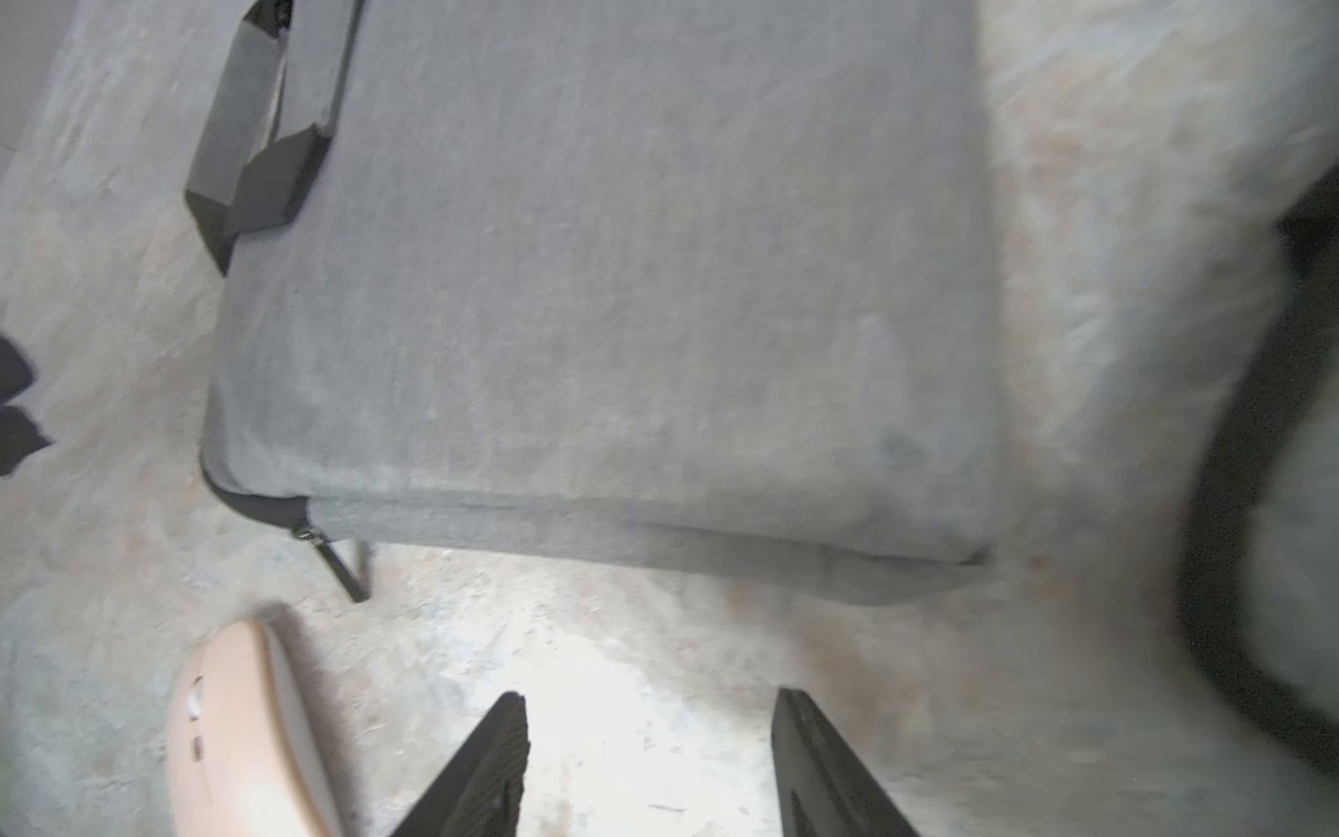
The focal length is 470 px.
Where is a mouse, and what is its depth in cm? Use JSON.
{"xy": [248, 782], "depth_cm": 17.1}
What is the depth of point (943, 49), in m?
0.15
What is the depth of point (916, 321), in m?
0.13
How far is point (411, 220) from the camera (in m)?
0.17
